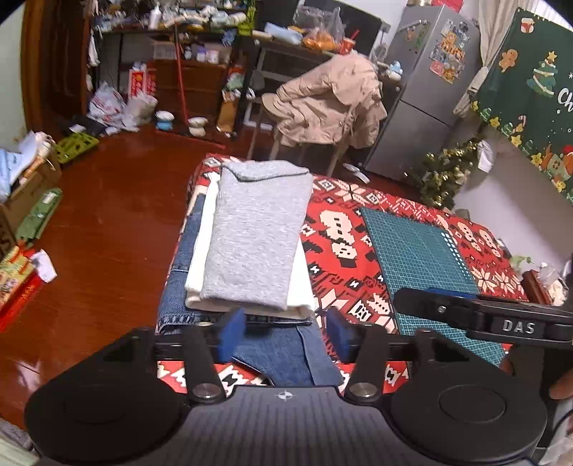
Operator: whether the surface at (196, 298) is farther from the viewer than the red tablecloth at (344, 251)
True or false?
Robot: False.
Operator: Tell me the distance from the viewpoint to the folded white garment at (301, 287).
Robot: 292 millimeters.
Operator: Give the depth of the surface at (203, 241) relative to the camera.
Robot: 292 millimeters.
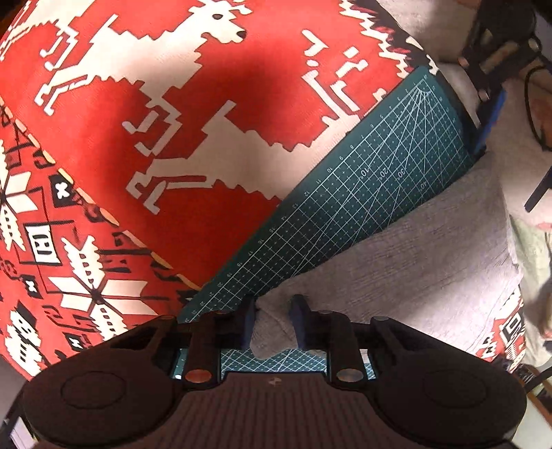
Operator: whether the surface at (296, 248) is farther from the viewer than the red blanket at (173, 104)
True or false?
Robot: True.
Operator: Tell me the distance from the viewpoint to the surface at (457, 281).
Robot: 169 millimeters.
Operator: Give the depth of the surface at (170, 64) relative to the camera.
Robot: 120 millimeters.
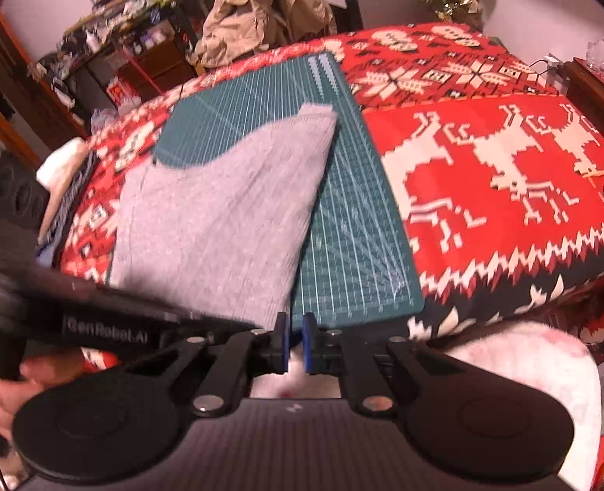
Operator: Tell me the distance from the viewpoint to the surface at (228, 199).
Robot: 239 millimeters.
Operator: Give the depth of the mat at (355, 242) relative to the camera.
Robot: 217 millimeters.
